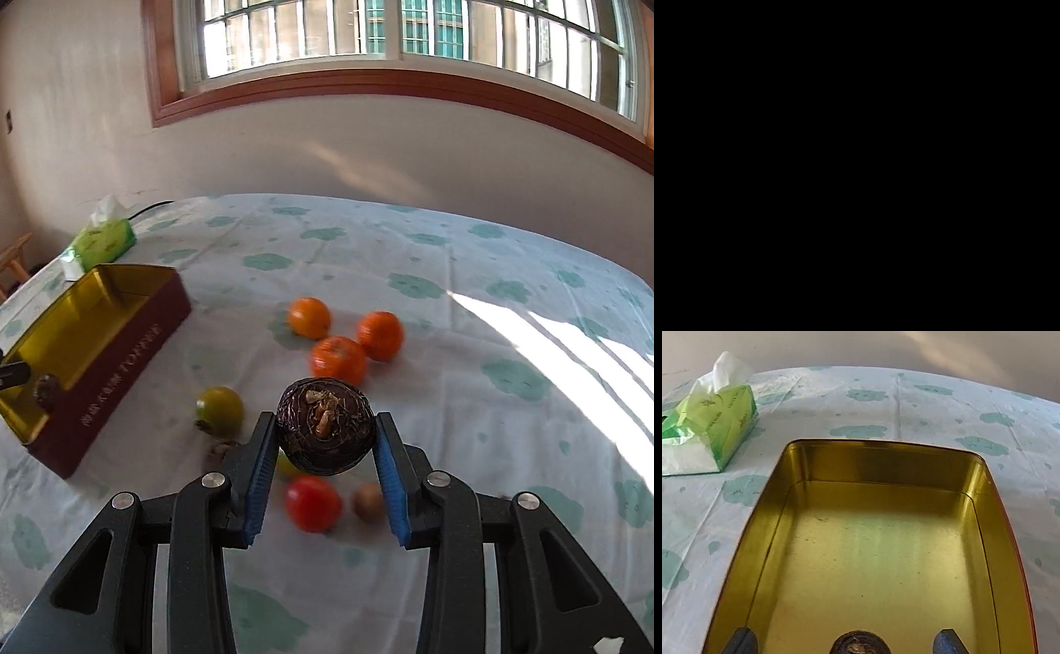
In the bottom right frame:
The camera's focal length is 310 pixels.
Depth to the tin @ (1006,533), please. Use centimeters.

19.2 cm.

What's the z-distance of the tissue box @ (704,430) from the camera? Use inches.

11.6 in.

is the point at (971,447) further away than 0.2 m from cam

Yes.

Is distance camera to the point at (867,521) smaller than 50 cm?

Yes.

